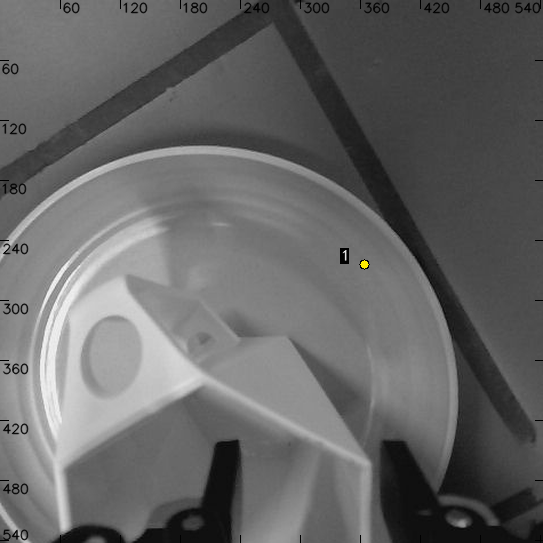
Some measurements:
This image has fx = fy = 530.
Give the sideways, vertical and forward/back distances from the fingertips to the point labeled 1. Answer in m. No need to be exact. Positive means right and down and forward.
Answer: [0.02, -0.06, 0.06]
